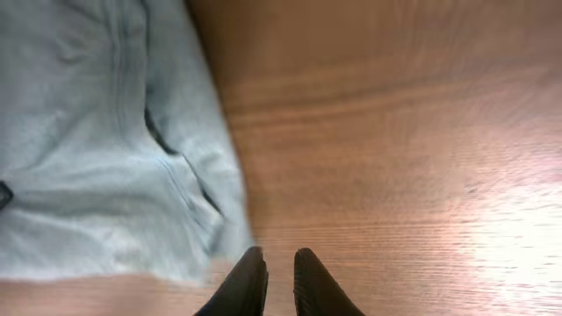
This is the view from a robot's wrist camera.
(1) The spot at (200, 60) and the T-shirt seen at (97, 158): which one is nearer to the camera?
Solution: The spot at (200, 60), it seems.
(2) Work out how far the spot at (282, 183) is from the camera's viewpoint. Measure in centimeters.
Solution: Roughly 19.6cm from the viewpoint.
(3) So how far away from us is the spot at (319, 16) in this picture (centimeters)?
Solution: Its depth is about 15.7cm.
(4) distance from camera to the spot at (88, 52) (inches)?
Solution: It's roughly 7.8in from the lens.
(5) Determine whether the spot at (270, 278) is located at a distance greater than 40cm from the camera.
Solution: No
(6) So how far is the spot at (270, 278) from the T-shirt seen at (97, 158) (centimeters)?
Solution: About 16.9cm apart.
